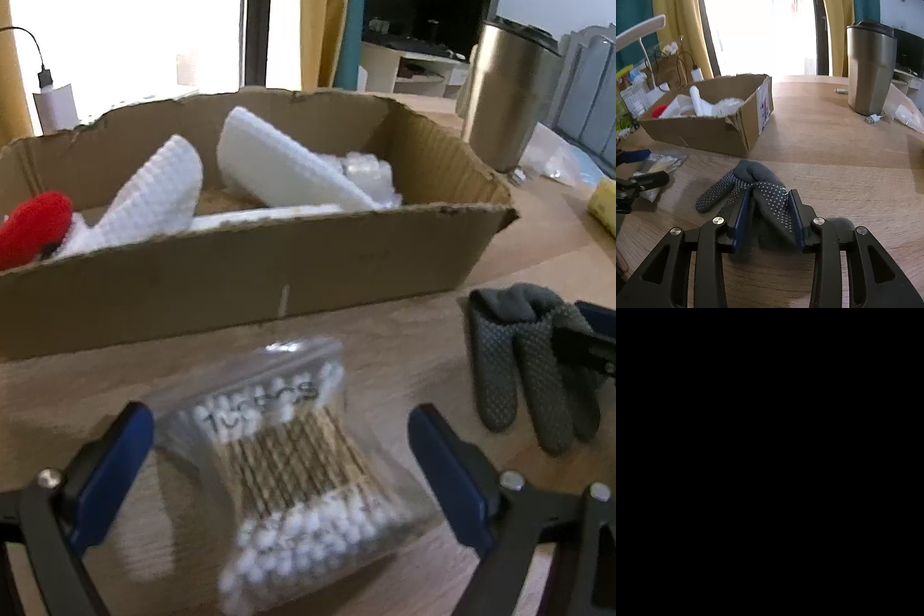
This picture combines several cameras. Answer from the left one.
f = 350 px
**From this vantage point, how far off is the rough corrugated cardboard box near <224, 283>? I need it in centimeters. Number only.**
12.5

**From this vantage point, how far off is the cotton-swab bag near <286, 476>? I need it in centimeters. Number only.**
9.5

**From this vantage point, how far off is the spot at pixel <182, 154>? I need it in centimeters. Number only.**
12.6

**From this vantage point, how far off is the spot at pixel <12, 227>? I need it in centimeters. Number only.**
10.8

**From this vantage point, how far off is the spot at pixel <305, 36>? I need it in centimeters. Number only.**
68.8

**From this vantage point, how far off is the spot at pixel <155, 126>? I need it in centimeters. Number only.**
17.2

